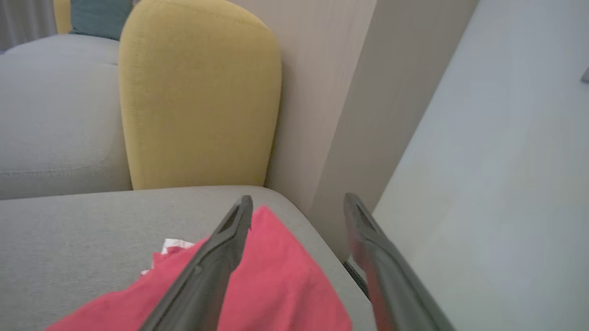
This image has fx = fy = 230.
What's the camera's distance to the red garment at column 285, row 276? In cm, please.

27.7 centimeters.

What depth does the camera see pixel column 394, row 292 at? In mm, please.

64 millimeters.

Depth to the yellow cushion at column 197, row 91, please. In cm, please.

40.6 centimeters.

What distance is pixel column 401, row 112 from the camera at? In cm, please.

45.0 centimeters.

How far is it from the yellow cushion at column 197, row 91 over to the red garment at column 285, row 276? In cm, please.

34.8 centimeters.

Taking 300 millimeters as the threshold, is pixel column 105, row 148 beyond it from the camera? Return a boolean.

True

